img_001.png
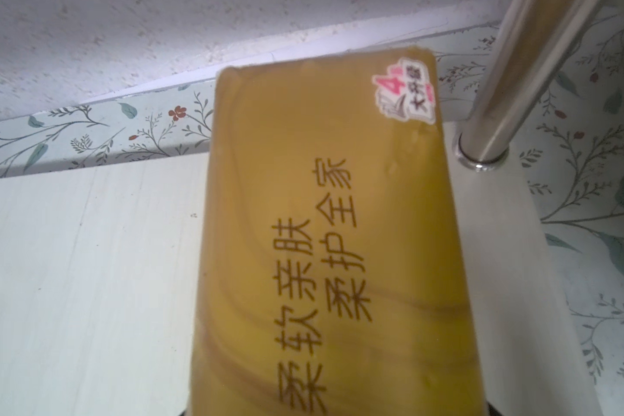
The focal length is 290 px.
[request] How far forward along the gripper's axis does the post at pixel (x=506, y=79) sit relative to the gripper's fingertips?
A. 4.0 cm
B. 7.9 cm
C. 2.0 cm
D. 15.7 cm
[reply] B
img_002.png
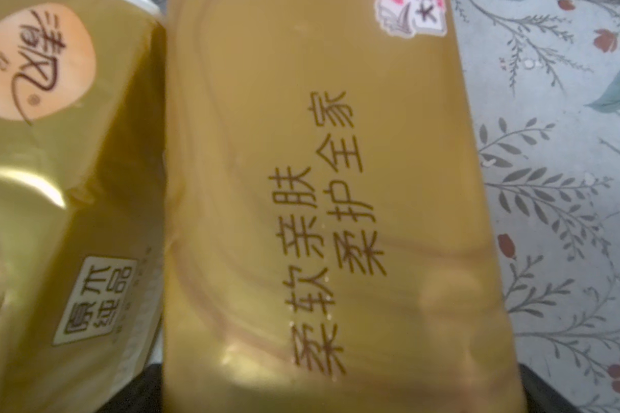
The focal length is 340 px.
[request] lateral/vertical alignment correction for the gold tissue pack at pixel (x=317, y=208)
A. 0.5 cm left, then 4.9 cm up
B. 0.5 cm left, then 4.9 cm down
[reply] A
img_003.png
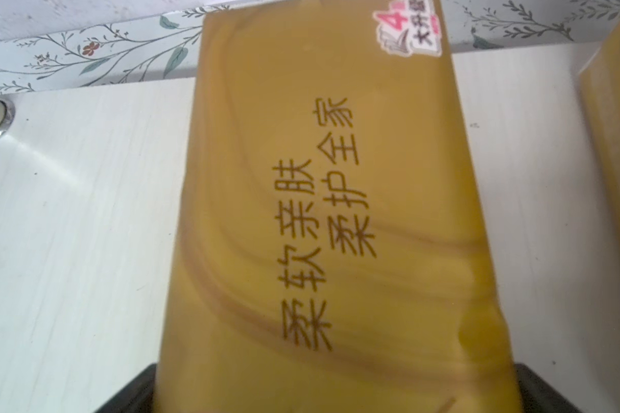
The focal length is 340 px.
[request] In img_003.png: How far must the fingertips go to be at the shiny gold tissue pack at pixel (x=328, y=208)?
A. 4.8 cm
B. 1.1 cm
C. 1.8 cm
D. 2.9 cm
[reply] A
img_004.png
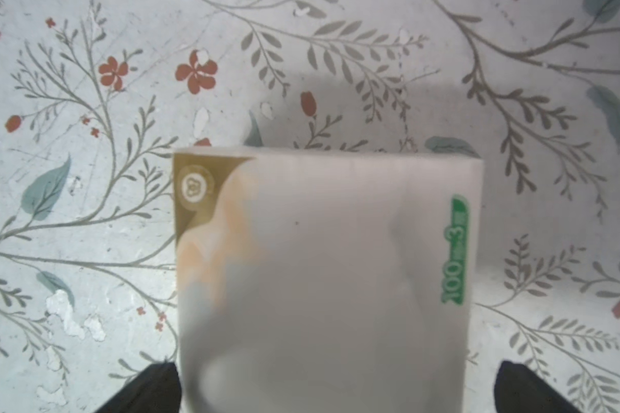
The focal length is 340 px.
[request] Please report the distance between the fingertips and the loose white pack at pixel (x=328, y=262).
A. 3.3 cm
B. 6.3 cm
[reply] A
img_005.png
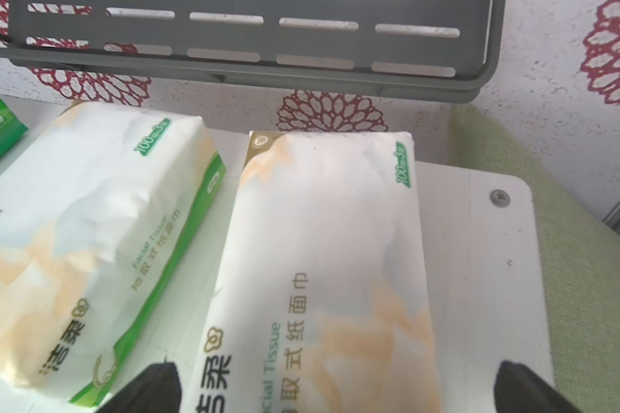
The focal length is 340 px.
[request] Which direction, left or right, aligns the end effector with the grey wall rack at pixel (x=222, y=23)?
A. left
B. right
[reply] A
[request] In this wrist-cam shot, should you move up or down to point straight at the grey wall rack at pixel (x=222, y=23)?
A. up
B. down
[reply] A
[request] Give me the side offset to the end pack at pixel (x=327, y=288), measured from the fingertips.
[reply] 0.4 cm left
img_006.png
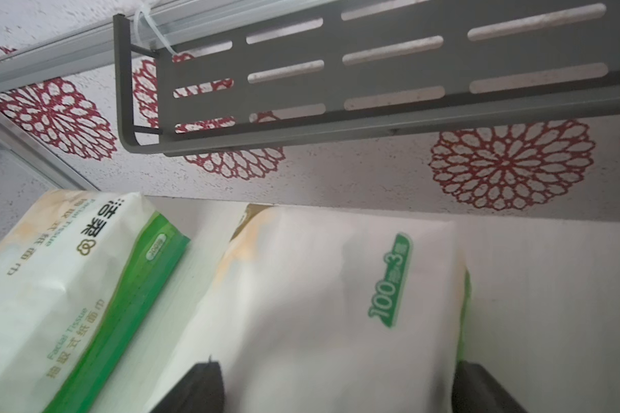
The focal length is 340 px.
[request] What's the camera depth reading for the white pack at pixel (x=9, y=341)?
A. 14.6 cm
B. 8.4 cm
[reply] A
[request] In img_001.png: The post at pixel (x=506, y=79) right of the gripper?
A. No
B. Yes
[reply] B
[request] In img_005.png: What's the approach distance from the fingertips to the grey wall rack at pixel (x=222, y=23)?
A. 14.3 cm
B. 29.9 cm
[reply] B
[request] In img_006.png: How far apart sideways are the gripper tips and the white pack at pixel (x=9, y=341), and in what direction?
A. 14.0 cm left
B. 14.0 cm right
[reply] A
